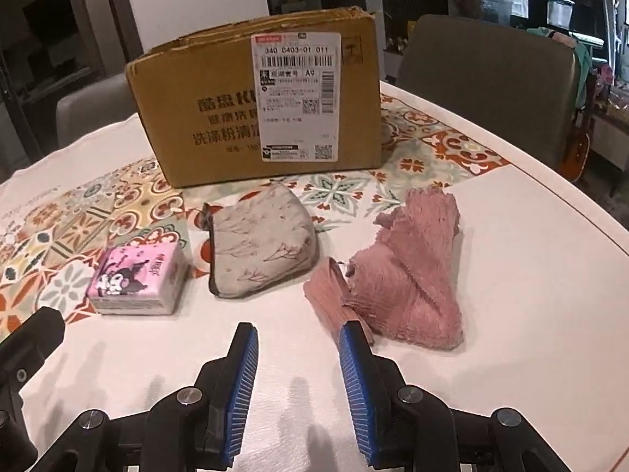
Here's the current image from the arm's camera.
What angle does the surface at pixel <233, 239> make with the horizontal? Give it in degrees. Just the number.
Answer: 6
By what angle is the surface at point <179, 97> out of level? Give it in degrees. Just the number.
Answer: 89
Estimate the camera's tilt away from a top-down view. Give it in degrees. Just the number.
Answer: 48
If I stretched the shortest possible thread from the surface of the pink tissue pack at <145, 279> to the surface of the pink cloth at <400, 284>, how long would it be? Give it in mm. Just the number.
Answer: 119
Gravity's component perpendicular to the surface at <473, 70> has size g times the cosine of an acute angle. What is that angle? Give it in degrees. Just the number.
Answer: 64
